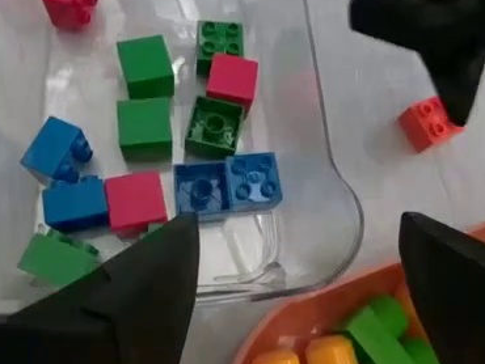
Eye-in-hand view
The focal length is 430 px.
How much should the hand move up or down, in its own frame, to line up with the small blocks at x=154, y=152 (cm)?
down 2.9 cm

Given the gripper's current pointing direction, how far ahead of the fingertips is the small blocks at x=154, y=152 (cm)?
15.2 cm

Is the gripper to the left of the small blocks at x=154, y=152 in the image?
no

